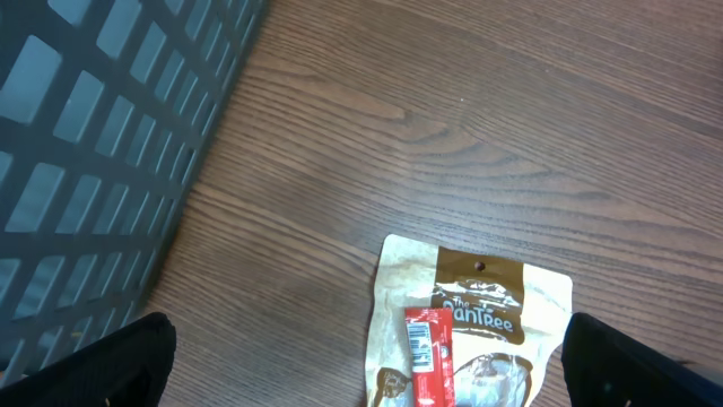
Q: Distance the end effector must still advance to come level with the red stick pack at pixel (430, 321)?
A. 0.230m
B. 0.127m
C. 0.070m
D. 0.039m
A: B
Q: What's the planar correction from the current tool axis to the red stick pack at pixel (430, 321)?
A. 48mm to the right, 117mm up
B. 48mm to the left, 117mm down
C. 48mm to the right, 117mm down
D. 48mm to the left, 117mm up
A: C
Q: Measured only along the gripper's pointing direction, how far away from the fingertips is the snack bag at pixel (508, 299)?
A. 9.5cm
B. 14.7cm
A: B
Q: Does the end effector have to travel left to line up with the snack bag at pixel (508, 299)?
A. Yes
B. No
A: B
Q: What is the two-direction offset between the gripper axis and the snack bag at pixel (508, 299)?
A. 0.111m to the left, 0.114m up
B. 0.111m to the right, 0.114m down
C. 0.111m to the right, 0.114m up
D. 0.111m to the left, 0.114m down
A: B
